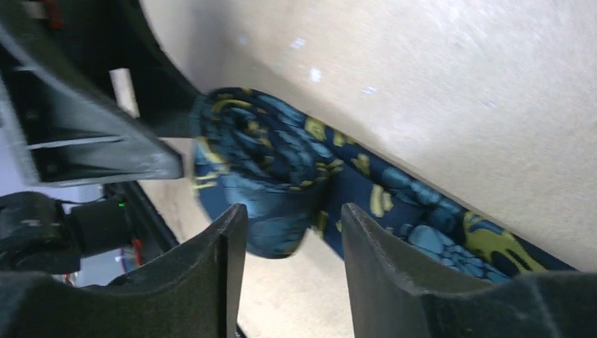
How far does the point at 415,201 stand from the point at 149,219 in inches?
13.50

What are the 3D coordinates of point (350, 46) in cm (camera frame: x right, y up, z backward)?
(2.5, 5.9, -17.6)

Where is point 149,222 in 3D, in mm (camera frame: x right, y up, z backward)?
(-170, -61, -413)

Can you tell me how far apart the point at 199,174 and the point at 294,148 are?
56 mm

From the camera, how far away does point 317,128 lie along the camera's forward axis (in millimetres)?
196

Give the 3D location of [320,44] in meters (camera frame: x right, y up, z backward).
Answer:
(0.011, 0.065, -0.189)

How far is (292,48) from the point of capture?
205 millimetres

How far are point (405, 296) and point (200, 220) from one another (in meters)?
0.293

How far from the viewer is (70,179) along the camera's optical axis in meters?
0.194

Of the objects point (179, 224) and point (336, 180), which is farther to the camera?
point (179, 224)

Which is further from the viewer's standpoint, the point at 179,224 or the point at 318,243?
the point at 179,224

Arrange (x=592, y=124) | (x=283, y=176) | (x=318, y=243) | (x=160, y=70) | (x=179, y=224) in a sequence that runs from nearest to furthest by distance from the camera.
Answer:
(x=592, y=124) → (x=283, y=176) → (x=318, y=243) → (x=160, y=70) → (x=179, y=224)

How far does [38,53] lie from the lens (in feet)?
0.568

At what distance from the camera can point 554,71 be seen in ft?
0.388

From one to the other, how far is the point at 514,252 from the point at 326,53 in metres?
0.124

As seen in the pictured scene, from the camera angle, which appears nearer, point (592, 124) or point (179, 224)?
point (592, 124)

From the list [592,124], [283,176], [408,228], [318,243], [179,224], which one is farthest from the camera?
[179,224]

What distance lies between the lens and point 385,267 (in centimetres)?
8.2

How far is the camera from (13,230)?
0.347 metres

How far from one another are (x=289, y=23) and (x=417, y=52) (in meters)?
0.082

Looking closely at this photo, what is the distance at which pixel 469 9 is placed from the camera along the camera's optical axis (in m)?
0.134

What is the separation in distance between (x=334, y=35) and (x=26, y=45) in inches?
5.77

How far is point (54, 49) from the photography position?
181 mm
